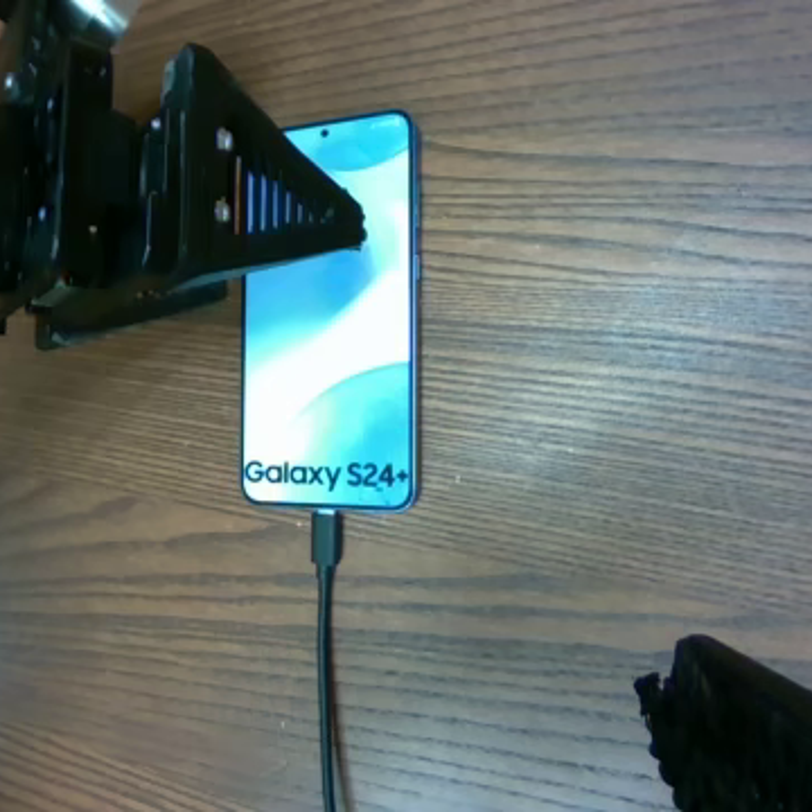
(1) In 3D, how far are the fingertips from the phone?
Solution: ~21.7cm
